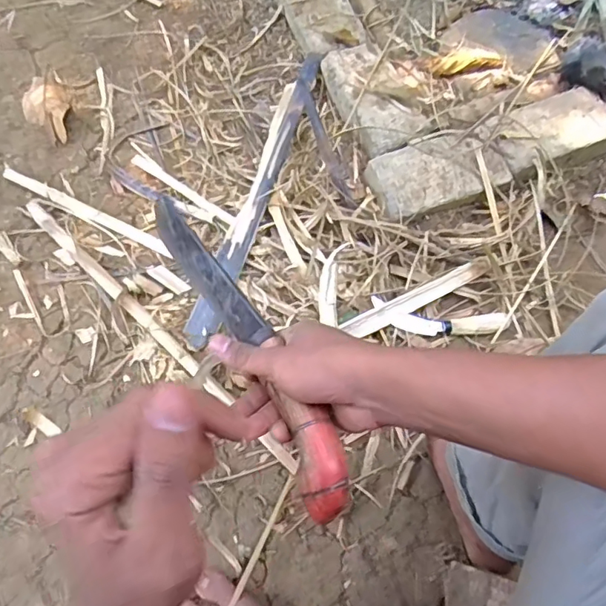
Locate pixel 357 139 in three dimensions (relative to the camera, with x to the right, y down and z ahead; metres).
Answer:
(0.089, -0.269, 0.872)

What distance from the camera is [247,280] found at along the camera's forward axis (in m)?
0.788

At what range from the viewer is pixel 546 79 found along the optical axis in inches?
37.41

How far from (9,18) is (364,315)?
88.2 centimetres

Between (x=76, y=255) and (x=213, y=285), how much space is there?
1.424 ft

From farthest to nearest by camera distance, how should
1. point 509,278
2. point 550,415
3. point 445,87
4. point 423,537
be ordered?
point 445,87 > point 509,278 > point 423,537 > point 550,415

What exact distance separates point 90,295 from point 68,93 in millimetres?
412

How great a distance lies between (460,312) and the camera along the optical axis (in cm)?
78.9

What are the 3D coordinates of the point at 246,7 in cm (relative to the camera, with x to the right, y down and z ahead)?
(-10.8, -56.6, 101.6)

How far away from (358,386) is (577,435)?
128mm

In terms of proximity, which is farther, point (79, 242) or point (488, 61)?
point (488, 61)

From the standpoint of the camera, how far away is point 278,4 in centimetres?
98.8

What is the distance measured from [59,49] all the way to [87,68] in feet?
0.270

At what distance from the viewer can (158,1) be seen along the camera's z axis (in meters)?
1.046

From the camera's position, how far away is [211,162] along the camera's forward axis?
0.878m

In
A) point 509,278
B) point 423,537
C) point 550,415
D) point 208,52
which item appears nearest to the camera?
point 550,415

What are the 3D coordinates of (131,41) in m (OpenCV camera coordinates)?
(-0.324, -0.496, 1.006)

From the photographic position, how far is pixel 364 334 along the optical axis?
0.758m

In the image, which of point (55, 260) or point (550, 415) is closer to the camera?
point (550, 415)

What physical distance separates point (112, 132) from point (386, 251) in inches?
20.54

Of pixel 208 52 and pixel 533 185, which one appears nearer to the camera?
pixel 533 185

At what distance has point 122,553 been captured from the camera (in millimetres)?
191

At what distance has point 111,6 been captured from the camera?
3.410ft
